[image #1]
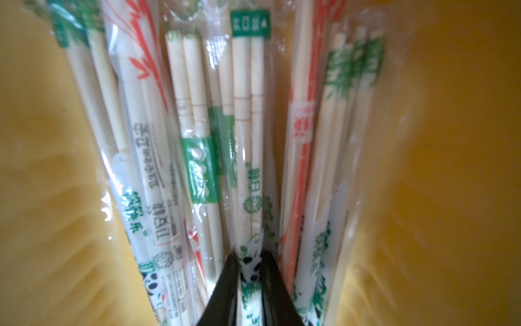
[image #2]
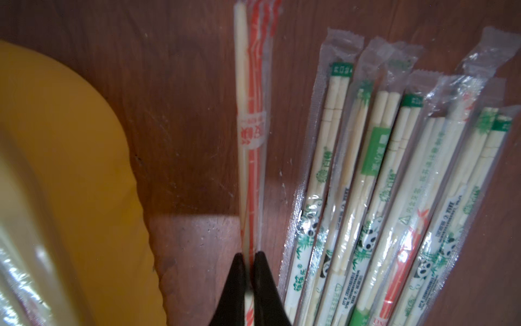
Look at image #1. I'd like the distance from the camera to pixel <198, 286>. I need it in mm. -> 94 mm.
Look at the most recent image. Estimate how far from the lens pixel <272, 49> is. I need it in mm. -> 91 mm.
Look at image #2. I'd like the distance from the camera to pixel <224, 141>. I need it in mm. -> 101 mm.
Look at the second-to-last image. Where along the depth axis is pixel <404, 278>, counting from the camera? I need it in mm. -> 74 mm.
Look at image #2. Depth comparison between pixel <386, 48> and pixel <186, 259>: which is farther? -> Pixel <186, 259>.
